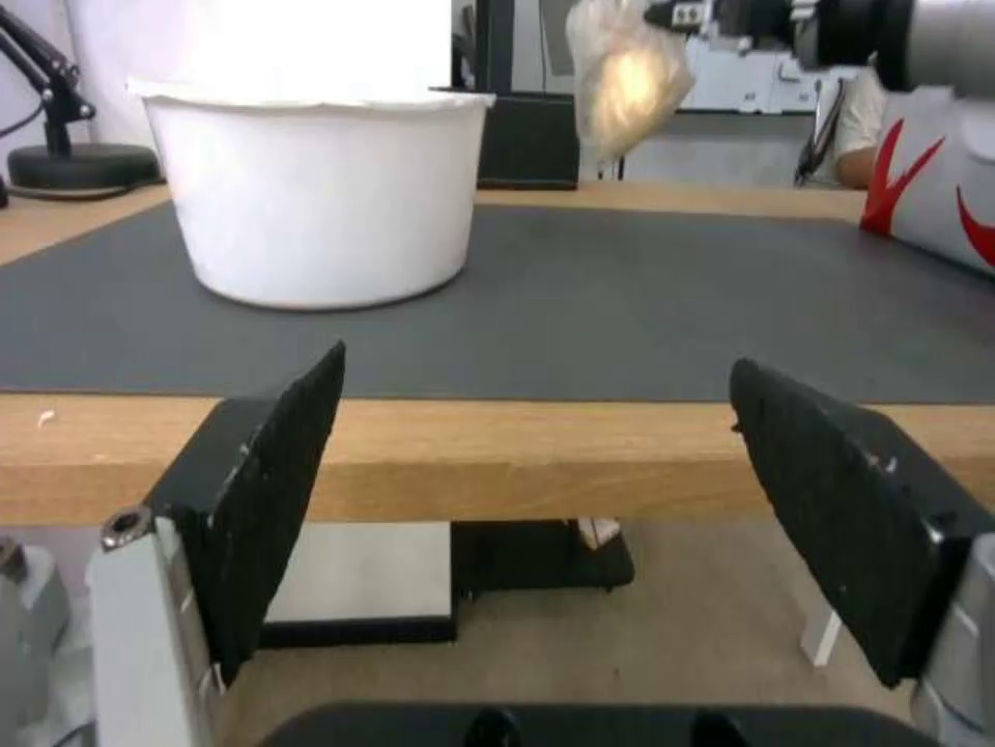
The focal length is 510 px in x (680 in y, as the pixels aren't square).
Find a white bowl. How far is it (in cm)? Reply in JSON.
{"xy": [319, 203], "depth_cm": 27.9}
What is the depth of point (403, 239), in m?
0.31
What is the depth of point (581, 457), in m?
0.21
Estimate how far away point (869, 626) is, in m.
0.08
